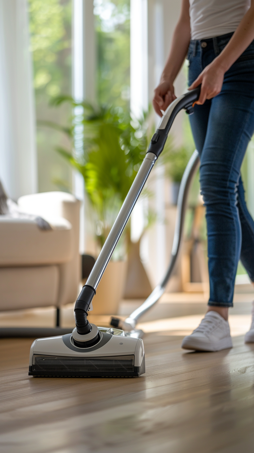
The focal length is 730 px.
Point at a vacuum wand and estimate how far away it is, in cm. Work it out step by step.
Location: (129, 208)
Endpoints: (78, 335), (199, 87)
Size in the image = sqrt((199 - 78)^2 + (335 - 87)^2) = 276 px
Actual size ≈ 78.8 cm
Distance = focal length * actual size / size in the image = 730 * 78.8 / 276 = 208.4 cm
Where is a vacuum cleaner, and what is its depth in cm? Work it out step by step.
Location: (115, 340)
Endpoints: (78, 374), (198, 87)
Size in the image = sqrt((198 - 78)^2 + (374 - 87)^2) = 311 px
Actual size ≈ 83.5 cm
Distance = focal length * actual size / size in the image = 730 * 83.5 / 311 = 196.0 cm
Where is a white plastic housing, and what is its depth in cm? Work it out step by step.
Location: (104, 350)
Endpoints: (30, 347), (143, 348)
Size in the image = sqrt((143 - 30)^2 + (348 - 347)^2) = 113 px
Actual size ≈ 29.8 cm
Distance = focal length * actual size / size in the image = 730 * 29.8 / 113 = 192.5 cm
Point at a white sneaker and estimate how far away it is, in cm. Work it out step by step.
Location: (209, 334)
Endpoints: (182, 347), (228, 325)
Size in the image = sqrt((228 - 182)^2 + (347 - 325)^2) = 51 px
Actual size ≈ 16.0 cm
Distance = focal length * actual size / size in the image = 730 * 16.0 / 51 = 229.0 cm
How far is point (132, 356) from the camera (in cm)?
191.3
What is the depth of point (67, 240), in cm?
311.4
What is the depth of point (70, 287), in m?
3.18
